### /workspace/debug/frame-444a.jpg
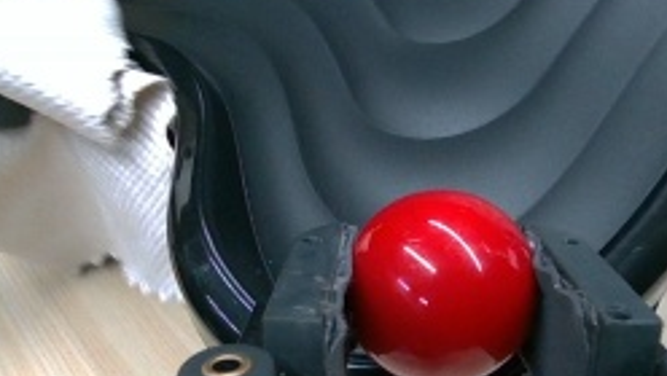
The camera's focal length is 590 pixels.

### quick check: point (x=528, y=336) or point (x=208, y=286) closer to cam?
point (x=528, y=336)

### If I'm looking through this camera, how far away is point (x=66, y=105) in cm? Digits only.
18.0

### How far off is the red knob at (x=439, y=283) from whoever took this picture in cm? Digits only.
8.4

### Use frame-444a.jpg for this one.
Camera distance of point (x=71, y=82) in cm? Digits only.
18.2

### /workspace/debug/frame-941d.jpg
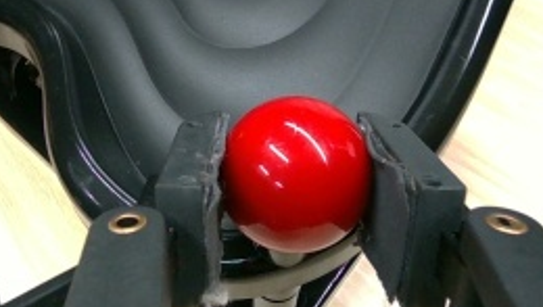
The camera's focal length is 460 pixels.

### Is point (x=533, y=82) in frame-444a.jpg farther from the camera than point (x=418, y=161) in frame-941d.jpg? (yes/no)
Yes.

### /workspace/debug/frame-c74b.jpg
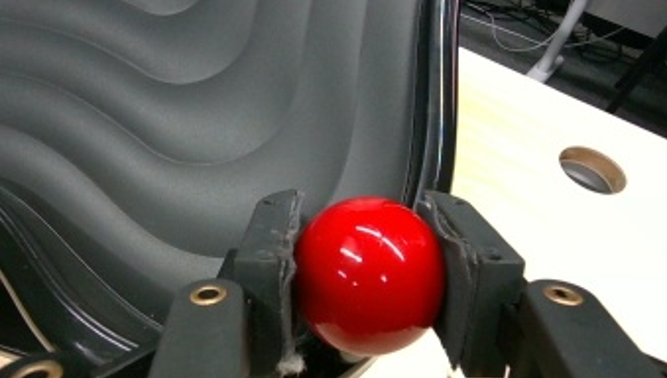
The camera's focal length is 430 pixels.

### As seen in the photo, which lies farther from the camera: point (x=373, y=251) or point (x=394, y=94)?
point (x=394, y=94)

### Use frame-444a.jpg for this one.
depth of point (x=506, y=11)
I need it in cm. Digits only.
16.0

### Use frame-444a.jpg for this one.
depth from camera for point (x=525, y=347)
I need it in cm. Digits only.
9.1

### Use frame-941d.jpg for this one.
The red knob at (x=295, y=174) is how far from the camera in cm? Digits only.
8.7

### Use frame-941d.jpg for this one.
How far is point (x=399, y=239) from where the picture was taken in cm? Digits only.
8.0

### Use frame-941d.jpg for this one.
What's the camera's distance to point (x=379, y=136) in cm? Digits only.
9.6

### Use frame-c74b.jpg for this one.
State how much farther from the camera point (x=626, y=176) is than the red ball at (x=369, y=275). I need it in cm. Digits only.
24.7

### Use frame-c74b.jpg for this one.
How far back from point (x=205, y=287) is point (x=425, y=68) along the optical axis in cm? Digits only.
9.0

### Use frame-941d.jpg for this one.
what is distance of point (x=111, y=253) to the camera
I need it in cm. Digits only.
6.3

